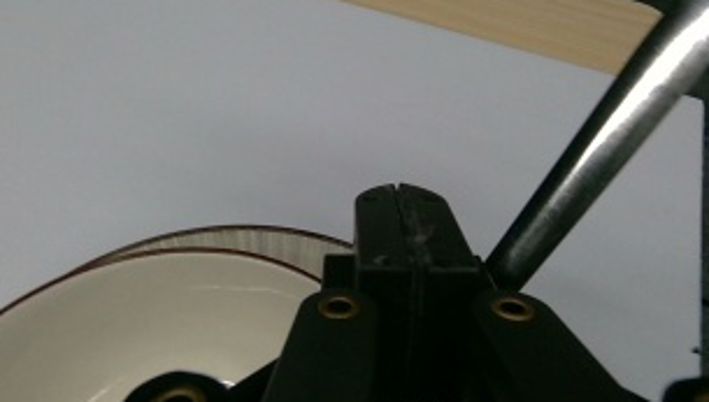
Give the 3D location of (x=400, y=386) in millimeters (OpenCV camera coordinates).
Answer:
(7, 30, 81)

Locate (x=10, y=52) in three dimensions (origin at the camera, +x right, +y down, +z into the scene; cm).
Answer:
(-17.1, -7.4, 24.5)

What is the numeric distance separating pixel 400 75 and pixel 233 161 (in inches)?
3.59

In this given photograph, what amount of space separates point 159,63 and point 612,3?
270 millimetres

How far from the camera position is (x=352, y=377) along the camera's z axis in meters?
0.058

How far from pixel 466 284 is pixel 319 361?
0.091 ft

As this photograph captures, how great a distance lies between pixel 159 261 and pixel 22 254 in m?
0.115

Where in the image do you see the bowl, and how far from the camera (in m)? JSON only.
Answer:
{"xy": [122, 363], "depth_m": 0.115}

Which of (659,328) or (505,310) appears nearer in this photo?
(505,310)

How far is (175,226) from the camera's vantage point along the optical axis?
0.648 feet

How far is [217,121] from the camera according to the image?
0.741 feet

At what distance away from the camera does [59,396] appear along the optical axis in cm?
11.0

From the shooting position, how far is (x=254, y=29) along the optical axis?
0.847ft

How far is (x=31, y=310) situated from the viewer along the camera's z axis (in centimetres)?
10.5

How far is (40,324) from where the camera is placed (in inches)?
4.17

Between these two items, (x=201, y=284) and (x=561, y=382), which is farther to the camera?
(x=201, y=284)

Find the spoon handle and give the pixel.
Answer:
[617,128]

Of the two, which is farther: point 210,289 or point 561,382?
point 210,289

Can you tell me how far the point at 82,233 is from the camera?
0.640 feet
